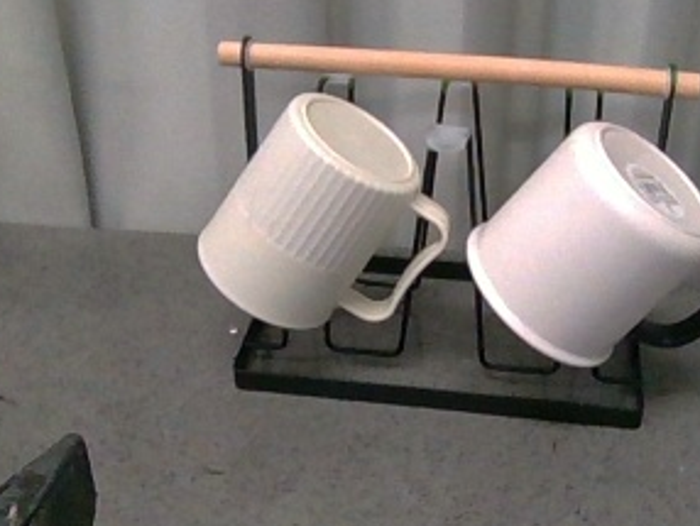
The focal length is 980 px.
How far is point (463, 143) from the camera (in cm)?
47.0
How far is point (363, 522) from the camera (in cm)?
46.5
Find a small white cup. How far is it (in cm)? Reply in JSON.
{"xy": [603, 231], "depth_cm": 43.7}
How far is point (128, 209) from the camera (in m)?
0.712
